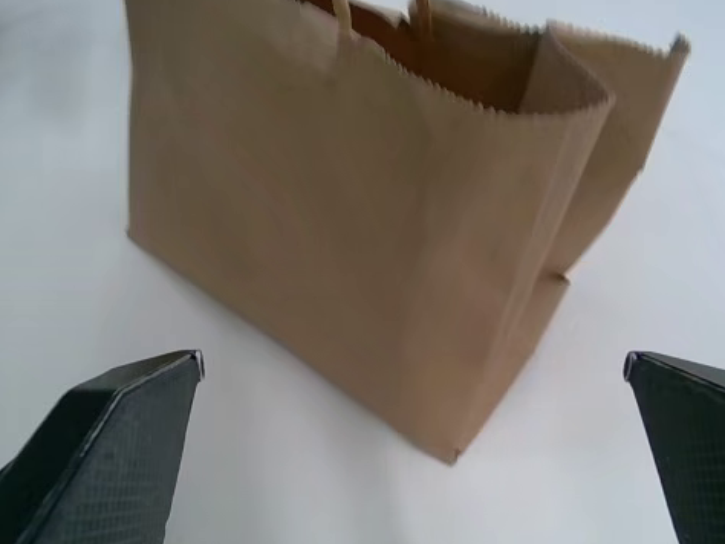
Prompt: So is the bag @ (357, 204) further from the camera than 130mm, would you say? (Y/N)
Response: Y

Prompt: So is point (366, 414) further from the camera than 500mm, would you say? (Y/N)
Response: N

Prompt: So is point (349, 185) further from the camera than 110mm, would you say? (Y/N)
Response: Y

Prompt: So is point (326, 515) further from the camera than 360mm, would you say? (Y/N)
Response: N

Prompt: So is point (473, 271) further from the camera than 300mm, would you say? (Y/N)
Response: N

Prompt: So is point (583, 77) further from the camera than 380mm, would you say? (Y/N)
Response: N

